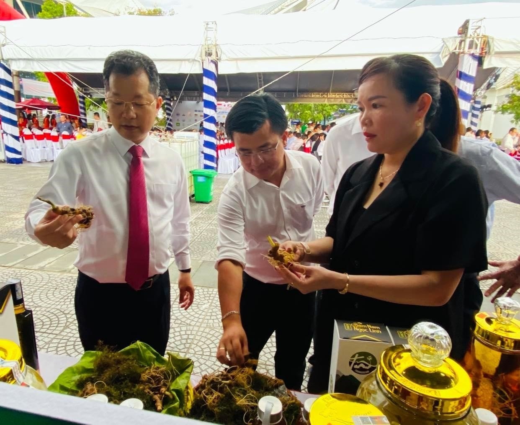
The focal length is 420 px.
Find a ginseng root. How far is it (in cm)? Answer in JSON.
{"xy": [73, 212], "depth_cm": 107.1}
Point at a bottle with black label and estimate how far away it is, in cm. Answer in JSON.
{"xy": [24, 324], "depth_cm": 95.6}
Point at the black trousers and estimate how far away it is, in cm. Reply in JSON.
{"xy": [281, 321], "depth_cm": 141.7}
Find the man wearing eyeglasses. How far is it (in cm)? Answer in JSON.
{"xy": [121, 215], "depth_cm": 132.0}
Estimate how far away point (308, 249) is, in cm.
119.1
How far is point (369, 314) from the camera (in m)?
1.041
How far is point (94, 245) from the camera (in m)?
1.306
